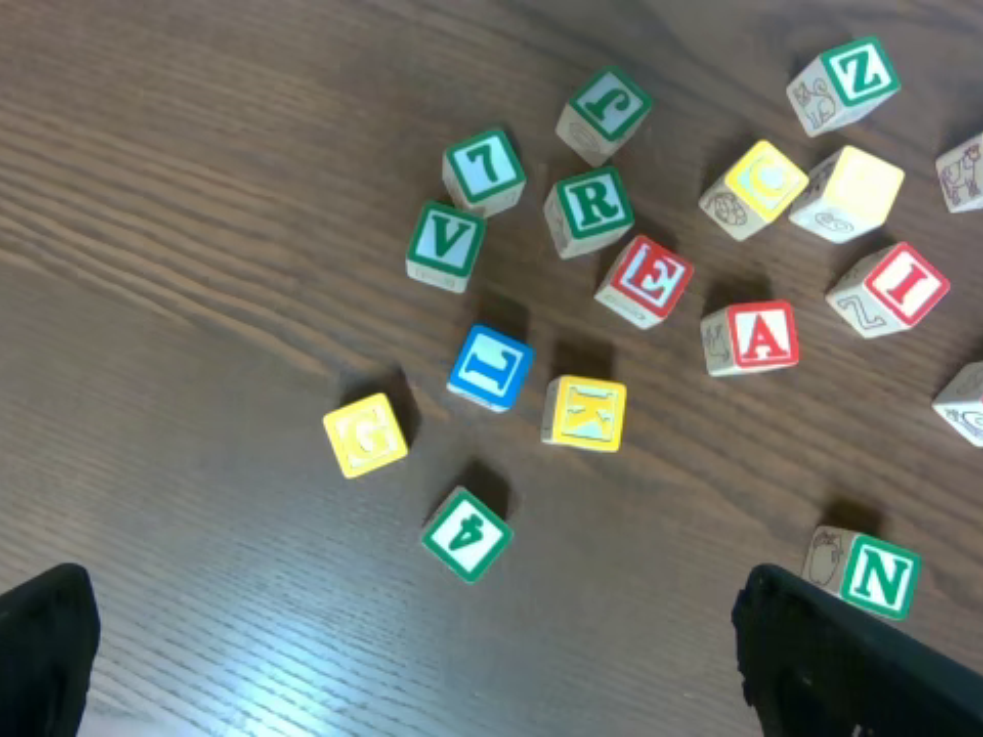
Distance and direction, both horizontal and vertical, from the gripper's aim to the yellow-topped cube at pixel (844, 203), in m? Right 0.200 metres, up 0.007 metres.
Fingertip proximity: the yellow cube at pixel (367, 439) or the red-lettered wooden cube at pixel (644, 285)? The yellow cube.
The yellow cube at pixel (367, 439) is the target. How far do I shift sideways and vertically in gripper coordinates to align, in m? Left 0.018 metres, down 0.085 metres.
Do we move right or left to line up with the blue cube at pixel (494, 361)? Right.
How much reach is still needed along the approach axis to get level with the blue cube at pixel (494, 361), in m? 0.198 metres.
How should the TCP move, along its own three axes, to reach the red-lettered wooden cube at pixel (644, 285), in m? Right 0.106 metres, down 0.026 metres, forward 0.216 metres.
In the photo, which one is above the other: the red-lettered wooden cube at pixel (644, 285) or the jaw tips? The red-lettered wooden cube at pixel (644, 285).
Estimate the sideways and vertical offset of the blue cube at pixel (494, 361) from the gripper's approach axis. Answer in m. Right 0.038 metres, down 0.056 metres.
